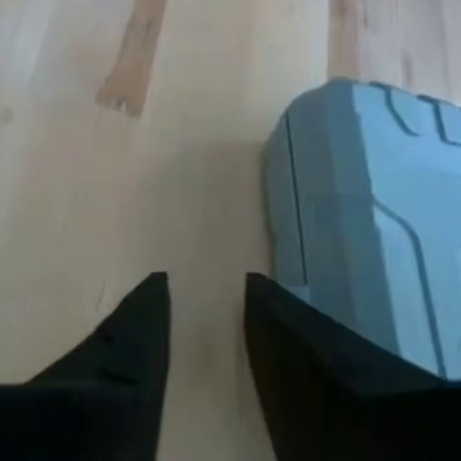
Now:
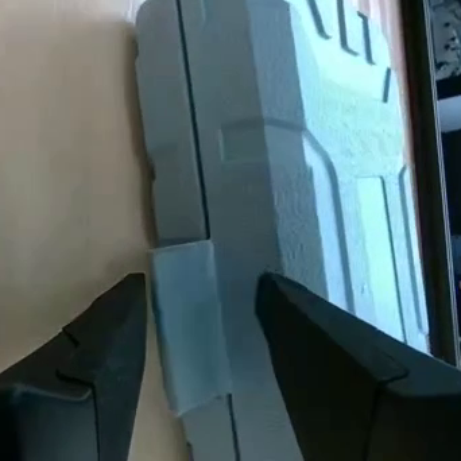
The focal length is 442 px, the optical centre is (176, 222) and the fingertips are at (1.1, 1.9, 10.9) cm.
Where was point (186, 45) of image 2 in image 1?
[292, 149]
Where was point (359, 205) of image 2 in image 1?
out of view
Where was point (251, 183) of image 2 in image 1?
[331, 241]
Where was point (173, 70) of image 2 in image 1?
[285, 167]
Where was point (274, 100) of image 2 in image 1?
[346, 182]
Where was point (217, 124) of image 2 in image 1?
[311, 202]
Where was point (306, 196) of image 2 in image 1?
[373, 250]
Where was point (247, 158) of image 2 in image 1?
[329, 223]
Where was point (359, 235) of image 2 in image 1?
[457, 295]
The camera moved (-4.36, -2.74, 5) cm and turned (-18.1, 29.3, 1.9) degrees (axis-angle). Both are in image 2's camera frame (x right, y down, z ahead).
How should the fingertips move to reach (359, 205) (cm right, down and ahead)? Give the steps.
In image 1: out of view, so can't triangulate
Depth by eye ~ 12.6 cm
Right of the camera = (x - centre x) * depth / focal length = (359 - 176) * 12.6 / 442 = 5.2 cm
Down from the camera = (y - centre y) * depth / focal length = (205 - 222) * 12.6 / 442 = -0.5 cm
Offset = (right, down, depth) - fingertips = (5.2, -0.5, 12.6) - (1.1, 1.9, 10.9) = (4.1, -2.4, 1.7) cm
Between the fingers? no
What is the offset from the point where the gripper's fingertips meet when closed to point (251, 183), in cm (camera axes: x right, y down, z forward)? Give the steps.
In image 1: (331, 241)
Lens distortion: small
Without the rotation = (331, 241) rotated by (18.1, -29.3, -1.9) degrees = (96, 96)
Disparity in x = 96 - 251 = -155 px
Pixels from centre = 96 - 176 = -80 px
Depth = (focal length * move right - pixels from centre * move ahead) / disparity = (442 * (-4.36) - (-80) * 5) / (-155) = (-1927.12 - (-400)) / (-155) = -1527.12 / (-155) = 9.9 cm
Right of the camera = (x - centre x) * depth / focal length = (251 - 176) * 9.9 / 442 = 1.7 cm
Down from the camera = (y - centre y) * depth / focal length = (183 - 222) * 9.9 / 442 = -0.9 cm
Offset = (right, down, depth) - fingertips = (1.7, -0.9, 9.9) - (1.1, 1.9, 10.9) = (0.6, -2.8, -1.0) cm
Between the fingers? no
